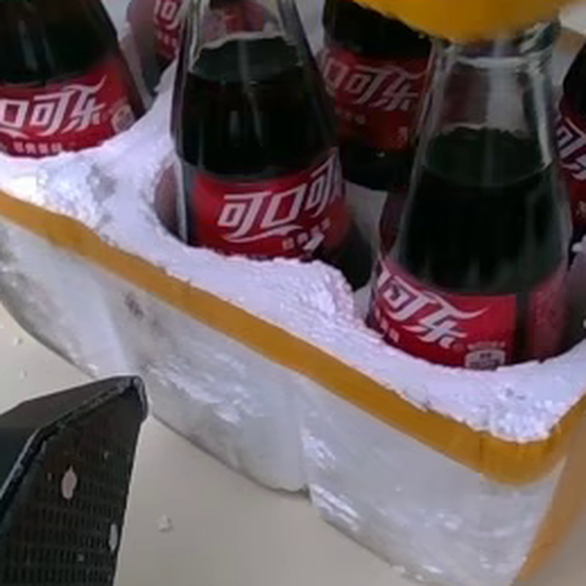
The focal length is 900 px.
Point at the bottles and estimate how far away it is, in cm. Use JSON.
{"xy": [256, 161], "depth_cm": 23.2}
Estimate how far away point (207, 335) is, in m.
0.25
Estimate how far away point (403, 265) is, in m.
0.21
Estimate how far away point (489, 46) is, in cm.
17.9
